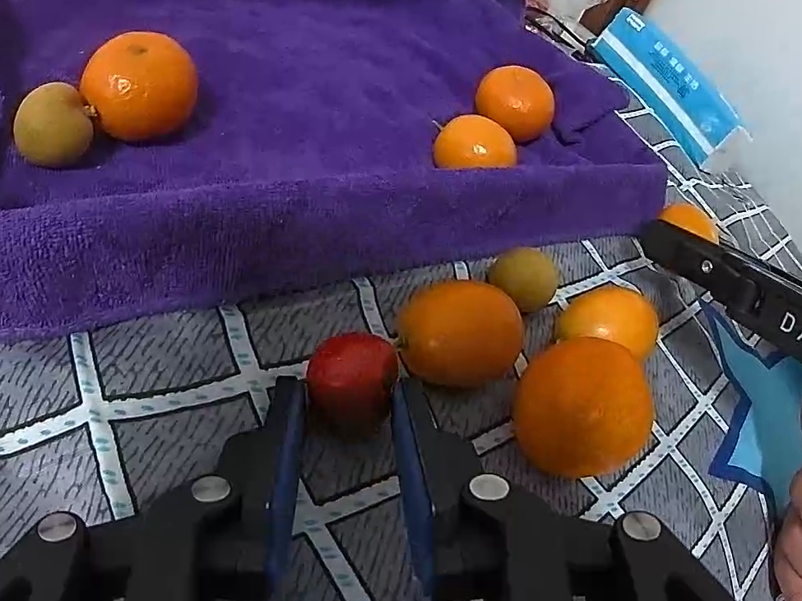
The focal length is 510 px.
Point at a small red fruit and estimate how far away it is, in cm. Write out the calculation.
Position in the image: (353, 378)
Endpoints: (335, 430), (363, 332)
Size in the image = √((363 − 335)² + (430 − 332)²) = 102 px
Physical size ≈ 2.5 cm
Depth = focal length × physical size ÷ size in the image = 510 × 2.5 ÷ 102 = 12.5 cm
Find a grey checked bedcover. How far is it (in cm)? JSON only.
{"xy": [26, 434], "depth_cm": 9.6}
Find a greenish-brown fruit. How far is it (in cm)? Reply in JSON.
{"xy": [524, 279], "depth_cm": 16.4}
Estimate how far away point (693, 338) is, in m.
0.199
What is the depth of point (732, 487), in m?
0.142
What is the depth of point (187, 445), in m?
0.108
